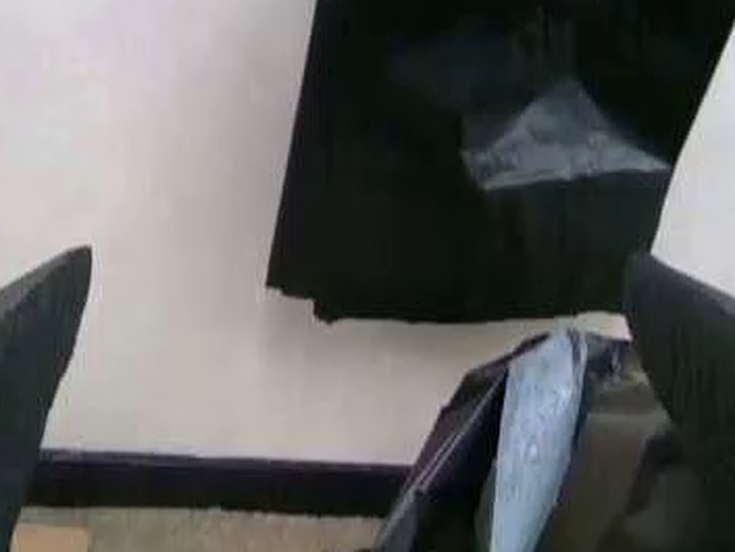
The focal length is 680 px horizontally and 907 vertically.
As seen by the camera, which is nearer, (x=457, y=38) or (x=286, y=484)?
(x=457, y=38)

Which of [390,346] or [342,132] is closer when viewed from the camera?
[342,132]

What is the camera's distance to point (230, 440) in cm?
66.7

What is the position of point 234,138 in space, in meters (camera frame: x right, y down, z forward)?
(-0.110, -0.085, 0.550)

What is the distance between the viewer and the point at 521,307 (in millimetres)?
599

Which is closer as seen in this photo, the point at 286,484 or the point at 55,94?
the point at 55,94

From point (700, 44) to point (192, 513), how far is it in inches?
21.62

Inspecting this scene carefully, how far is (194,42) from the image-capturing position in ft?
1.690

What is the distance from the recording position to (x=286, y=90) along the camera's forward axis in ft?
1.784

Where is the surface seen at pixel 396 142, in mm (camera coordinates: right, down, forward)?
(21, -73, 504)

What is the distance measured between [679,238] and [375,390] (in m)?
0.306

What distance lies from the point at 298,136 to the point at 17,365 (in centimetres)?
40.6

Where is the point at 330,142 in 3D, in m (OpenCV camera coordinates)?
(-0.028, -0.073, 0.495)

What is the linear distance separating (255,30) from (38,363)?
1.476 feet

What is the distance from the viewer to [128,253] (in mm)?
570

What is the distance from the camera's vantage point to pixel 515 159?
1.751 ft

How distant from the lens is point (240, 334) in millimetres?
623

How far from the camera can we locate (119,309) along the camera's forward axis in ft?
1.931

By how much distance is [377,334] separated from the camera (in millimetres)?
651

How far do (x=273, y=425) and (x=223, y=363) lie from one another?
7.6cm

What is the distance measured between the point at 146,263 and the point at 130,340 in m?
0.063
